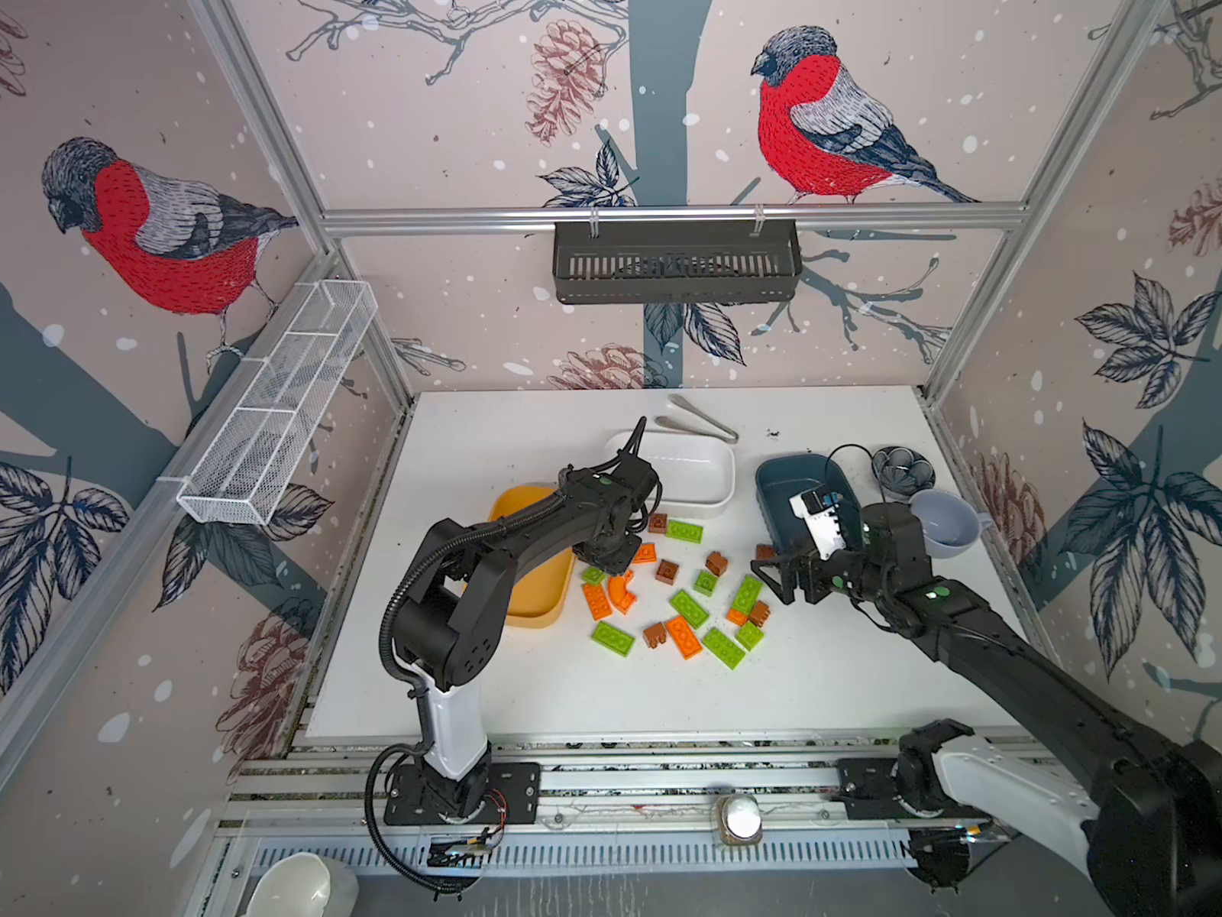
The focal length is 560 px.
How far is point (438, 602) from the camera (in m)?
0.513
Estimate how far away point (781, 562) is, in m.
0.728
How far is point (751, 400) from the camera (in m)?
1.226
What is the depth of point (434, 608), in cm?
50.8
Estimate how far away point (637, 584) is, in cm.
95.2
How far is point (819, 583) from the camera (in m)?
0.737
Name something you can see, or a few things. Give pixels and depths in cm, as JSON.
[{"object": "round silver button", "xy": [740, 815], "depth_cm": 63.5}, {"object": "metal tongs", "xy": [692, 418], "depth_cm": 121.4}, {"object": "white wire mesh shelf", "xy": [276, 400], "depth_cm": 80.6}]
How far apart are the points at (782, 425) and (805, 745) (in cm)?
62.1
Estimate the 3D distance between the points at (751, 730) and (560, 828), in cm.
29.3
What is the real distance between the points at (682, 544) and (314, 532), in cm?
64.3
